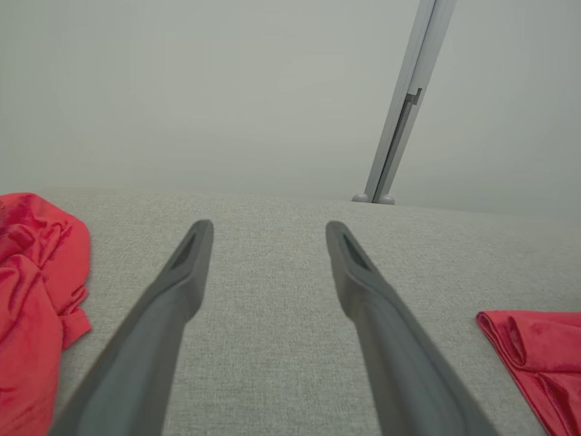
estimated depth of pixel (10,329):
177 mm
pixel (299,194) camera range:
743 mm
how much farther pixel (500,143) is than pixel (15,20):
197 mm
pixel (15,20) distance from pixel (10,329):
662 mm
true distance pixel (379,354) to pixel (558,264):
430 mm
farther one between pixel (542,337) and pixel (558,264):
pixel (558,264)
